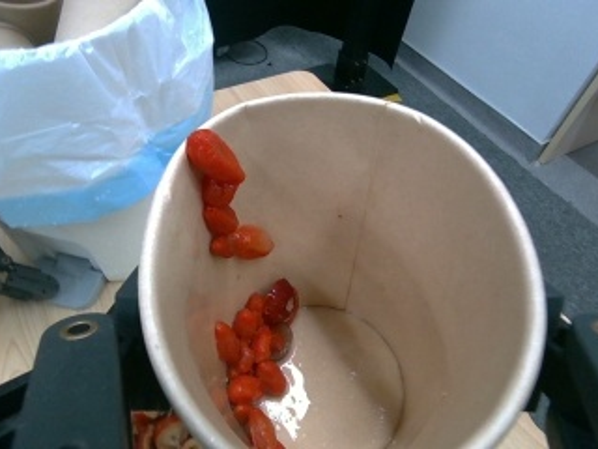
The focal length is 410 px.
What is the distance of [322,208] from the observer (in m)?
0.14

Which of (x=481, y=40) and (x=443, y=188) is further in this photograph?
(x=481, y=40)

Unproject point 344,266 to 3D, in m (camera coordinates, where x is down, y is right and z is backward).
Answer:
(0.016, 0.017, -0.156)

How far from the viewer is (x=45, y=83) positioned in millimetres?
206

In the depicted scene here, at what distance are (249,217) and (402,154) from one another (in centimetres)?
4.9

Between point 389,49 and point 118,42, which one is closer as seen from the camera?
point 118,42

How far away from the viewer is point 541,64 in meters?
1.35

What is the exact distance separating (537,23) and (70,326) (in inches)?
63.67

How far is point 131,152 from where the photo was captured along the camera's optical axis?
0.27m

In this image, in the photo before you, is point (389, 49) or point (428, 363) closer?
point (428, 363)

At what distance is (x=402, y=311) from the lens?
14.2 centimetres

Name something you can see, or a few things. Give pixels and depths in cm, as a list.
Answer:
- cup (432, 216): 10.3 cm

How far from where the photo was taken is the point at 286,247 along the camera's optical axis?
0.15 meters

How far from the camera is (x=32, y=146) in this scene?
22.3 cm

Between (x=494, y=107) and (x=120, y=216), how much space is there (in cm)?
158.1

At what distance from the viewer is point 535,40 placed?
1.34 meters

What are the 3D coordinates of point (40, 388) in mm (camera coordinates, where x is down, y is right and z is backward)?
(23, -36, -54)

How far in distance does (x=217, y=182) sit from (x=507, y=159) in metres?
1.62
